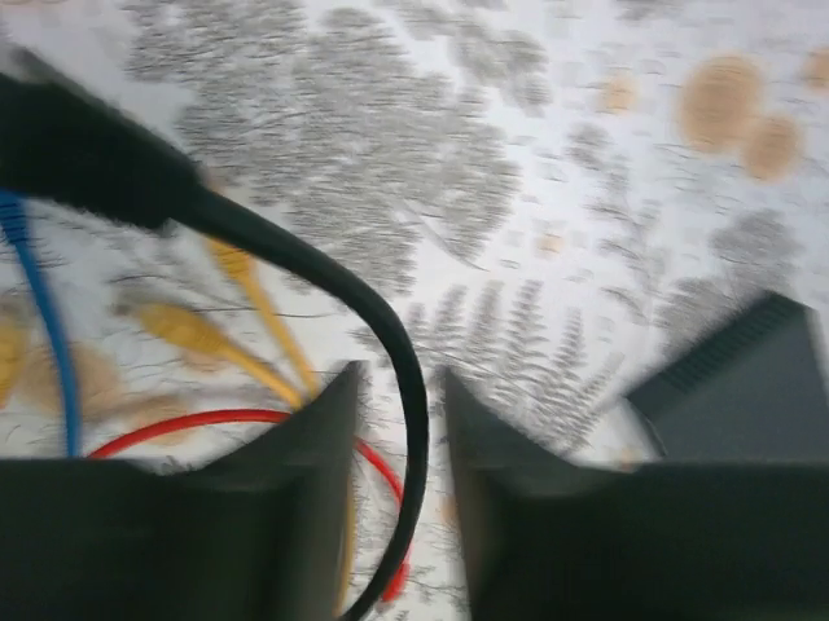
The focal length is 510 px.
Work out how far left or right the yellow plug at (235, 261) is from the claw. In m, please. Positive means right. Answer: -0.066
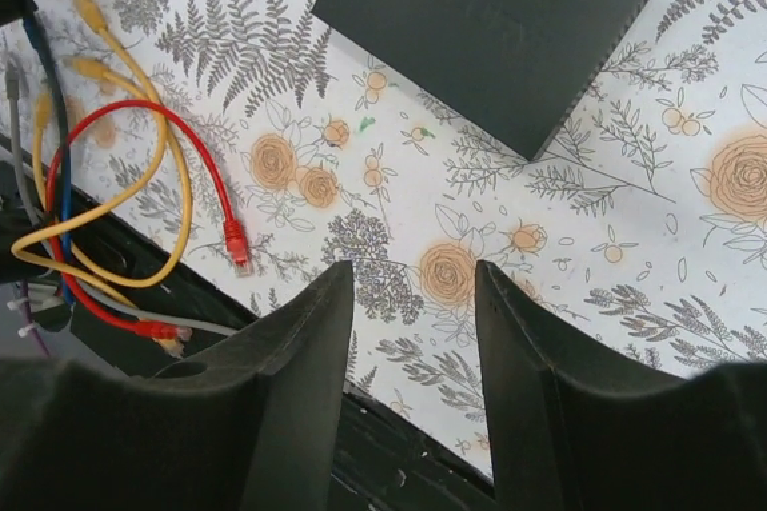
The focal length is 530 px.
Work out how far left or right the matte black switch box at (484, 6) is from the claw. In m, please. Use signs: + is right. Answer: 0.035
